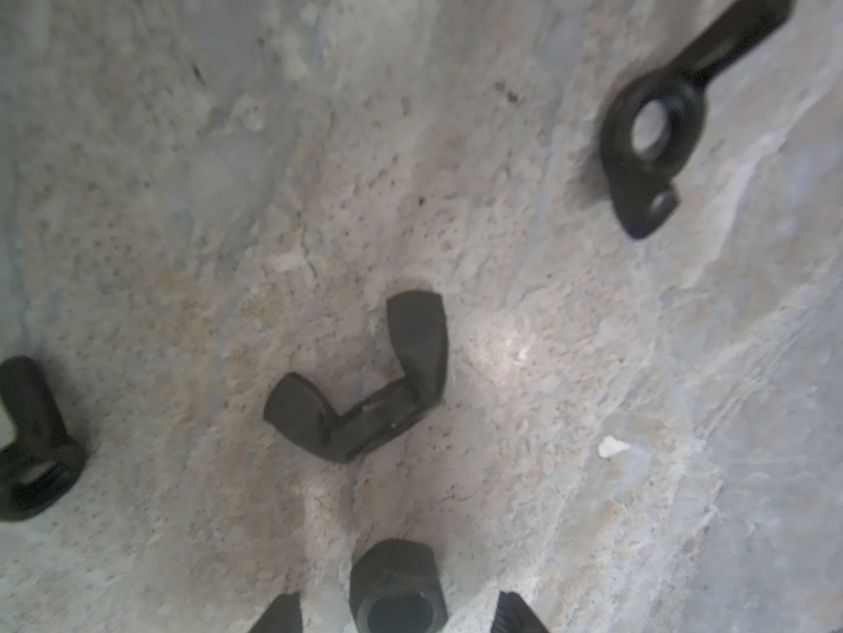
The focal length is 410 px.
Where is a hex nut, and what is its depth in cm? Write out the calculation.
Position in the image: (396, 591)
Edges: (350, 605), (440, 584)
Apparent span = sqrt((440 - 350)^2 + (605 - 584)^2) = 92 px
Real span: about 2.0 cm
Distance = focal length * real span / apparent span = 410 * 2.0 / 92 = 8.9 cm
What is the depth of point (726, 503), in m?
0.102
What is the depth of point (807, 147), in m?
0.075
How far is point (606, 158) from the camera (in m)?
0.072
